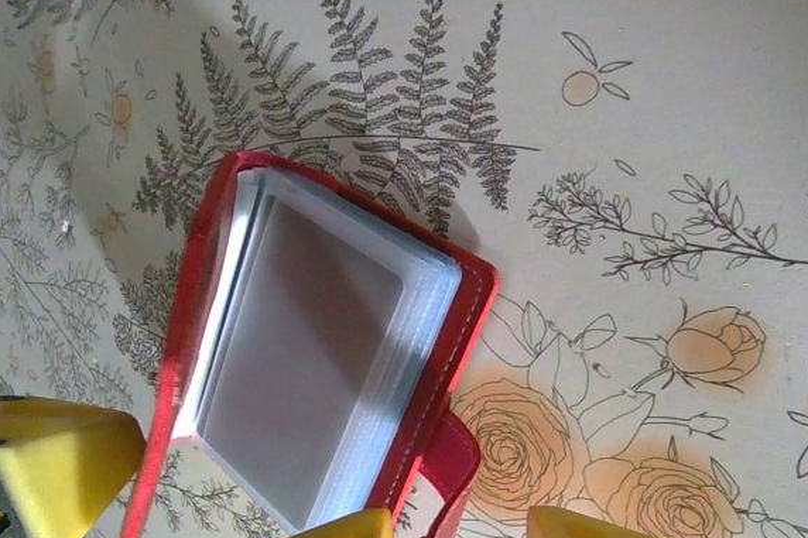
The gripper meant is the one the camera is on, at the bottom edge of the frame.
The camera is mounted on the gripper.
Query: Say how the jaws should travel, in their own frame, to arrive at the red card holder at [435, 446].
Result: 6 mm to the left, 20 mm down, 51 mm forward
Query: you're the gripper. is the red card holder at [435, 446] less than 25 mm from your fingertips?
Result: no
